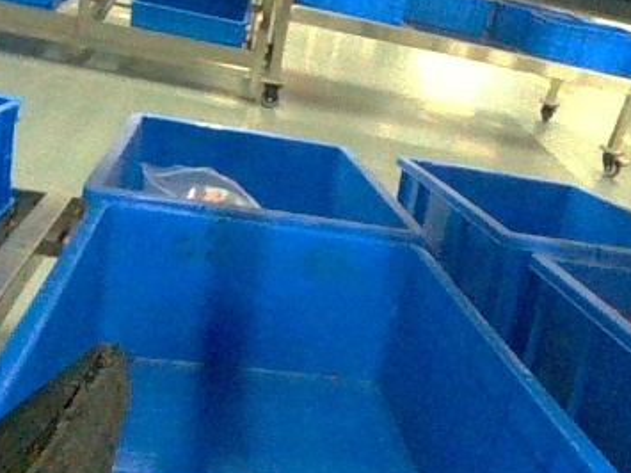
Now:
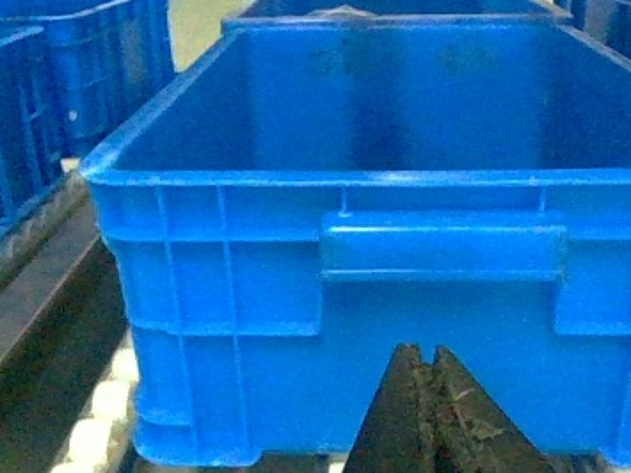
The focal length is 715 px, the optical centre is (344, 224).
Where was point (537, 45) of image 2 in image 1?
[393, 263]
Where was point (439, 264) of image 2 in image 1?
out of view
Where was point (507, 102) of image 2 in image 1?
[357, 307]
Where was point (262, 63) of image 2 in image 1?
[121, 239]
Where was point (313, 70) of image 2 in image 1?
[173, 253]
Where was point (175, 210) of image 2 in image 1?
out of view
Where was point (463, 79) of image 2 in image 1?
[319, 281]
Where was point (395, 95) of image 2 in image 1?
[252, 287]
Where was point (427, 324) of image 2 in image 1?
out of view
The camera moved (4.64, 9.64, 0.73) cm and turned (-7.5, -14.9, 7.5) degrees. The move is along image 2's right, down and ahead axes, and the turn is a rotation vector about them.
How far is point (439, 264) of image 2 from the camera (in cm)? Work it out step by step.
In image 1: out of view, so can't triangulate
Estimated depth ≈ 30.2 cm
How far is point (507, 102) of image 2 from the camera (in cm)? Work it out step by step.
In image 1: (357, 307)
Lens distortion: small
Corrected for the turn = (357, 307) rotated by (7.5, 14.9, -7.5) degrees = (552, 199)
Shift in y = 199 - 102 = 97 px
Pixels from centre = 199 - 224 = -25 px
Depth = (focal length × move down - pixels from centre × move ahead) / shift = (715 × 9.64 - (-25) × 0.73) / 97 = (6892.6 - (-18.25)) / 97 = 6910.85 / 97 = 71.2 cm
